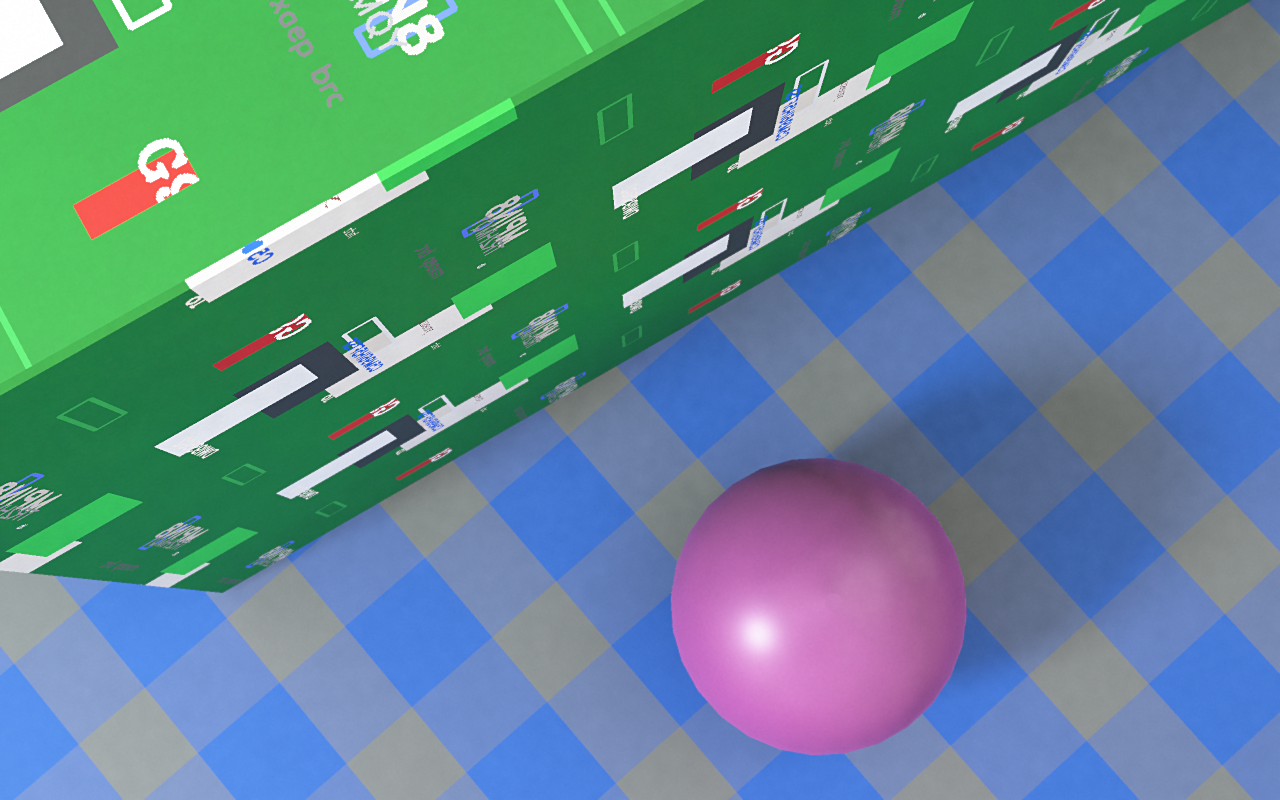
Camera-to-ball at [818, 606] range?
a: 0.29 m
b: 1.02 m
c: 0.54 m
a
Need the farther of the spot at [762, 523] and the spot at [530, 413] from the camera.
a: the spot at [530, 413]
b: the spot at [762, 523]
a
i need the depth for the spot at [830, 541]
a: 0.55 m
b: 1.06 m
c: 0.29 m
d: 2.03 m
c
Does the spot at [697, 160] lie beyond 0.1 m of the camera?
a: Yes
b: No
a
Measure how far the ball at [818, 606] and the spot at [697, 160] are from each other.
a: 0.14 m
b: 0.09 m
b
